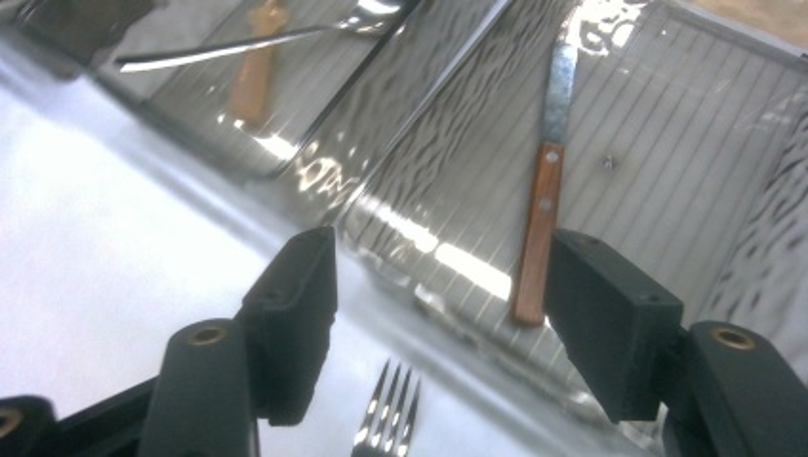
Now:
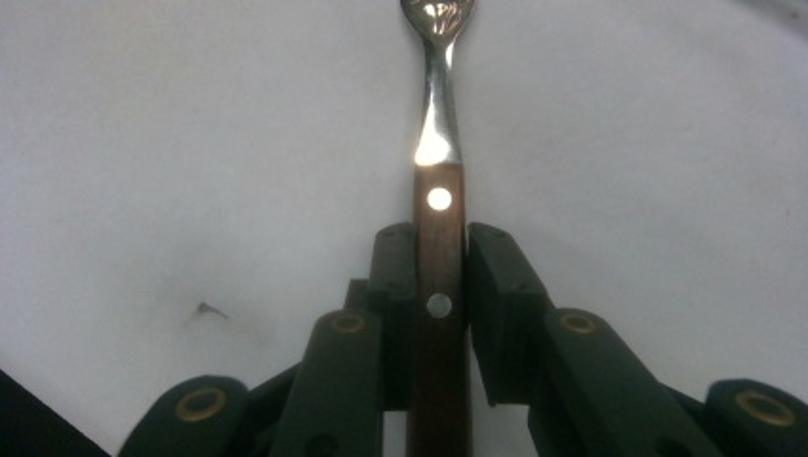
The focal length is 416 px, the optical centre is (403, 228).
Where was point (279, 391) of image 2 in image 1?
on the gripper
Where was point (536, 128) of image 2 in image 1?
out of view
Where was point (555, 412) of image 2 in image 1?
on the gripper
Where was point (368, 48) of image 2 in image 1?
out of view
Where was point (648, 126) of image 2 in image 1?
out of view
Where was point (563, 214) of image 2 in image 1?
out of view
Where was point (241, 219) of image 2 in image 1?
out of view
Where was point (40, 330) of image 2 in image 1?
out of view
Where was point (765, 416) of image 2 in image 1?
on the gripper
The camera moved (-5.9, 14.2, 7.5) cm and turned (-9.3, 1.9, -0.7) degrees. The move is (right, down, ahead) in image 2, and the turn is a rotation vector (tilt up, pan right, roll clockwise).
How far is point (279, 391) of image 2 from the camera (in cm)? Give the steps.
In image 1: it moves with the camera, so can't triangulate
Estimated depth: about 6.4 cm
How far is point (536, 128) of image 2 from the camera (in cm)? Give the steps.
In image 1: out of view, so can't triangulate
Estimated depth: about 12.4 cm
